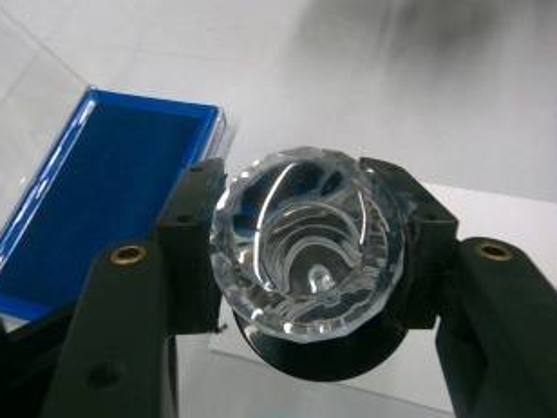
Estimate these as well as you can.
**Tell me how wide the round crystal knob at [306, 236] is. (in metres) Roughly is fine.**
It's about 0.04 metres across.

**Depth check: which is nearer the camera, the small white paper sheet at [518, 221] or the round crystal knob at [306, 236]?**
The round crystal knob is in front.

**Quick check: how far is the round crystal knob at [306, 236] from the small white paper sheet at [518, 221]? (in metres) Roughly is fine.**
Around 0.15 metres.

